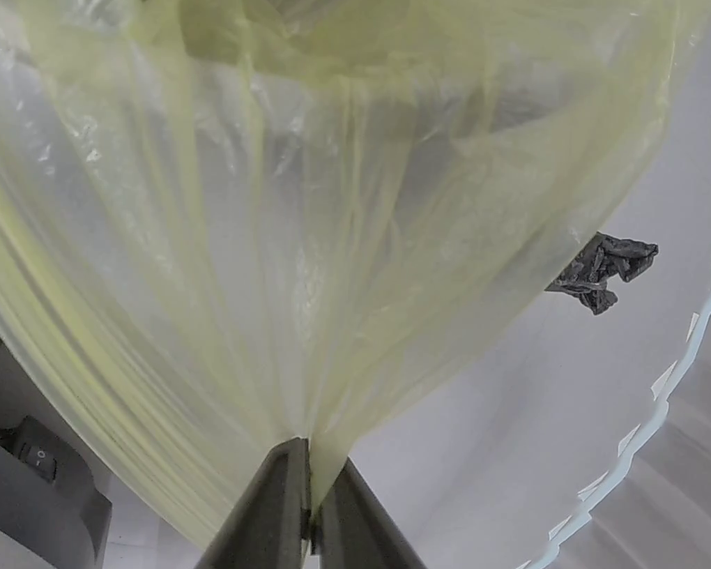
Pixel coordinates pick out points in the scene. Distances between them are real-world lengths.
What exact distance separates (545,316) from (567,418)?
29.2cm

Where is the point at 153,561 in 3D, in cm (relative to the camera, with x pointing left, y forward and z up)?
(28.2, 40.6, -41.6)

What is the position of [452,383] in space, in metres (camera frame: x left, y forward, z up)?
(-0.126, 0.461, -0.128)

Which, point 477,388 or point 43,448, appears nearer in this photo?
point 43,448

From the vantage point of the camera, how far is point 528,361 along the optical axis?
0.501 m

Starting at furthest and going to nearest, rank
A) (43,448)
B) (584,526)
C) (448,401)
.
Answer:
1. (584,526)
2. (448,401)
3. (43,448)

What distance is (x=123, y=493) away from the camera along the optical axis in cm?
34.0

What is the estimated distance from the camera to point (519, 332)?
0.469m

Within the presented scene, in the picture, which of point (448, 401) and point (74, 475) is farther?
point (448, 401)

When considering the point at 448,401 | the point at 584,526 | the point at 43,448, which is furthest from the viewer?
the point at 584,526

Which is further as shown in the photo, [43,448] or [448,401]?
[448,401]

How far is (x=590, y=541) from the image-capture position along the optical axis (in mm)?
838

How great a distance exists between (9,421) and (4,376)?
4.5cm

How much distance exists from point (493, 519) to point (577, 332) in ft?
1.548

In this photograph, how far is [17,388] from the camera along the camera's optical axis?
228 mm

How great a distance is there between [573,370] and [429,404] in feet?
0.947

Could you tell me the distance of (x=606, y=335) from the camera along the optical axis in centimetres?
56.5

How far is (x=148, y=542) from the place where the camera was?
38.9cm

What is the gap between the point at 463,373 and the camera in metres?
0.463

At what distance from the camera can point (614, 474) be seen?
86.1 centimetres

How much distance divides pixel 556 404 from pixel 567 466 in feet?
0.935

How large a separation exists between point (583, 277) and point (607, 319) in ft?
1.354

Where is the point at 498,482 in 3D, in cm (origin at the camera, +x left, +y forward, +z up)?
(-27.7, 62.7, -37.2)
